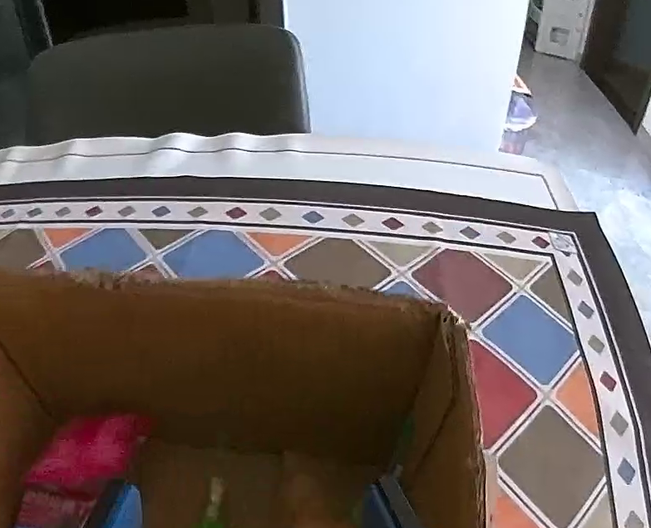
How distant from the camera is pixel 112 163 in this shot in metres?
0.533

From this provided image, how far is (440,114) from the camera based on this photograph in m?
1.349

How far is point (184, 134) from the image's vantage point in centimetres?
57.1

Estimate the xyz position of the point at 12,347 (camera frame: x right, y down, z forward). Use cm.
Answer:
(-16.5, 4.0, 23.3)

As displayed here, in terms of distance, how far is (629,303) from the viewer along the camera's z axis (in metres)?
0.406

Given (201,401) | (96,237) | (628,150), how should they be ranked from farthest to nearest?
1. (628,150)
2. (96,237)
3. (201,401)

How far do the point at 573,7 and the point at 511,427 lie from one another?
3.359m

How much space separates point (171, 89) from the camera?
57.8 cm

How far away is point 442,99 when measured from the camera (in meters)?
1.311

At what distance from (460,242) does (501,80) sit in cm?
100.1

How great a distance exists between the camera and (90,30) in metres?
2.886

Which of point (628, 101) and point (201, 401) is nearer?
point (201, 401)

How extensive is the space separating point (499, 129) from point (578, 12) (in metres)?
2.217

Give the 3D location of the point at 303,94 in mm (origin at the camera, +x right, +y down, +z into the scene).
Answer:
(-21, -203, 588)

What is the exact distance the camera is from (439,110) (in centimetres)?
133.8

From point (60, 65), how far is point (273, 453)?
555 mm

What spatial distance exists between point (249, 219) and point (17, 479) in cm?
29.6

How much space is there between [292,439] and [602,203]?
1.943m

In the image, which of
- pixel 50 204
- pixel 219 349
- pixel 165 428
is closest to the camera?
pixel 219 349

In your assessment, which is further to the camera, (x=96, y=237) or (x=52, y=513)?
(x=96, y=237)

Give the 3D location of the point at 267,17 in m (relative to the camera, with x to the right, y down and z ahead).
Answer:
(-0.122, -0.620, 1.166)

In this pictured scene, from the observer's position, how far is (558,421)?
32.5 centimetres
